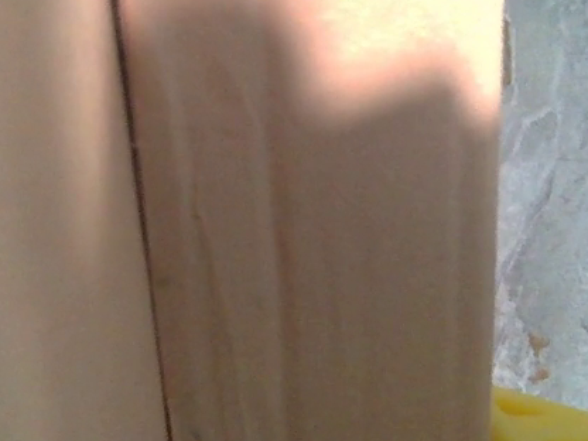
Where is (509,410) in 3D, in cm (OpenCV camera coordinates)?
(3.0, 2.7, 8.1)

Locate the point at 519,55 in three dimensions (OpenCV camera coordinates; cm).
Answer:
(5.8, -4.2, 14.5)

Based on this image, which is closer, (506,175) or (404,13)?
(404,13)

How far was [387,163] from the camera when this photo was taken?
0.186 ft

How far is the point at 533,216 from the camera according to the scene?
142 mm

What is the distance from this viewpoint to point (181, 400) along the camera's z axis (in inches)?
2.40

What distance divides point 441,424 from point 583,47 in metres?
0.11

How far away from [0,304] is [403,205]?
0.127 ft

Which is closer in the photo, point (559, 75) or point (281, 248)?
point (281, 248)

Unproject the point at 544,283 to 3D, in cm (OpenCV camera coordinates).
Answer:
(6.1, 1.5, 14.0)

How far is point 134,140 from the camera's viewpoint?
0.05m

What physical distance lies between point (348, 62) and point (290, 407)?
0.122ft

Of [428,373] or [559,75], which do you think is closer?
[428,373]

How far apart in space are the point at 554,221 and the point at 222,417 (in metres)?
0.11

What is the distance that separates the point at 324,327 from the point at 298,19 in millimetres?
32

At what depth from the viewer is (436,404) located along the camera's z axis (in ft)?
0.21

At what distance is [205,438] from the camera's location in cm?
6.2

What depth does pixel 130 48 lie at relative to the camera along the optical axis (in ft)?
0.17

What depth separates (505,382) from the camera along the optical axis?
0.14 meters

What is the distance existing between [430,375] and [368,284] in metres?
0.01

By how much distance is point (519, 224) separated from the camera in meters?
0.14
